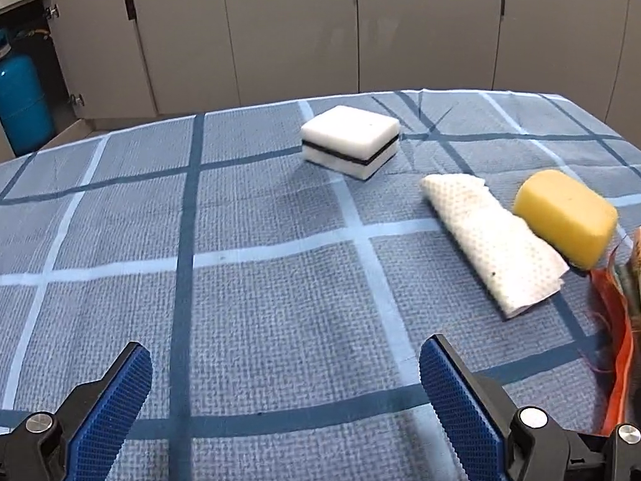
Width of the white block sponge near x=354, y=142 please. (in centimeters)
7.1 cm.
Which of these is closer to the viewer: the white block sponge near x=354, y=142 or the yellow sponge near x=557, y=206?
The yellow sponge.
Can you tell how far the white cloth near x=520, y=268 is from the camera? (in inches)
7.0 in.
